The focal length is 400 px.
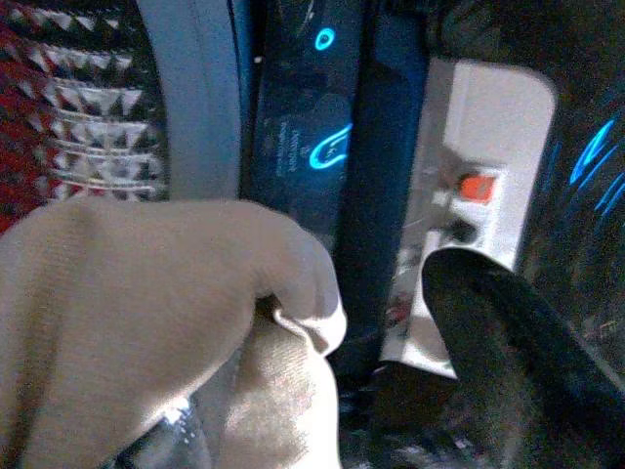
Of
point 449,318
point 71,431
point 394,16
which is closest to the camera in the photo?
point 71,431

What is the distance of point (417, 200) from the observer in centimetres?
35.7

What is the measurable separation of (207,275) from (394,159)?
11.85 inches

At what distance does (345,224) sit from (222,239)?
11.65 inches

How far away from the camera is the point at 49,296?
0.198 ft

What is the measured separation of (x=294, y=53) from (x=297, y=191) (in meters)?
0.117

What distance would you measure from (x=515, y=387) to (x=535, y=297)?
16 mm

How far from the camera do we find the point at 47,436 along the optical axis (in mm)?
54

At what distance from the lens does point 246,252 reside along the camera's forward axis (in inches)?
2.82

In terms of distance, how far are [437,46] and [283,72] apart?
127mm

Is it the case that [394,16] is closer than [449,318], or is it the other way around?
[449,318]

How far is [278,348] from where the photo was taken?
0.097 metres

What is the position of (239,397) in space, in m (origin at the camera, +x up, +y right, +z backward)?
(-0.039, -0.016, -0.092)

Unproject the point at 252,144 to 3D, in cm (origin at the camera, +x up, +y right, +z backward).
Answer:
(8.0, -5.4, -37.2)

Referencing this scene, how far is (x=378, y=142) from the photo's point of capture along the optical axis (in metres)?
0.344

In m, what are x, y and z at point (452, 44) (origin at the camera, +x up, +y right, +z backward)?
(0.146, 0.114, -0.311)

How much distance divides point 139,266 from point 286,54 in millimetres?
308

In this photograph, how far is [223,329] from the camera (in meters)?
0.065

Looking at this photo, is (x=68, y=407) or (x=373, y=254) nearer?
(x=68, y=407)

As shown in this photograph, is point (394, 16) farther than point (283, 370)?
Yes

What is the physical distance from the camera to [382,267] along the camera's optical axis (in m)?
0.367

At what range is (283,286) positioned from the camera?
7.4cm

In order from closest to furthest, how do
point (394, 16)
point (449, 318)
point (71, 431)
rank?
point (71, 431)
point (449, 318)
point (394, 16)
